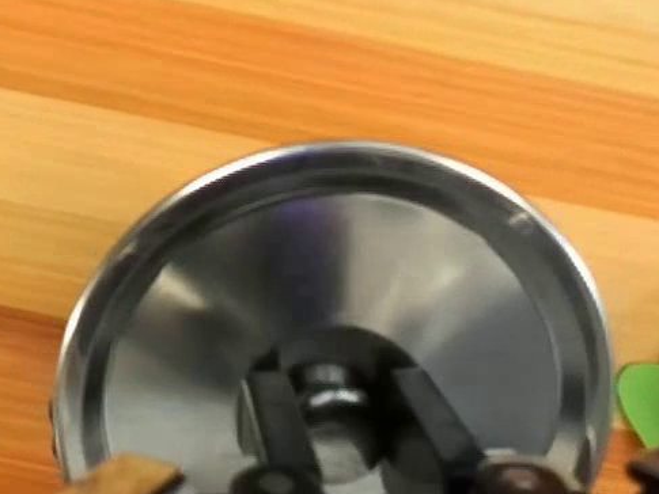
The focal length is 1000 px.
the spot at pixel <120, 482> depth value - 11.9 cm
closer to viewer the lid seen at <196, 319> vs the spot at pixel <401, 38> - the lid seen at <196, 319>
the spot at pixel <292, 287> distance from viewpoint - 17.5 cm
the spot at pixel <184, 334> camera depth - 17.5 cm
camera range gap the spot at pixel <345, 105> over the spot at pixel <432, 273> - 8.7 cm
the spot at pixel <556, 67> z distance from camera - 26.9 cm
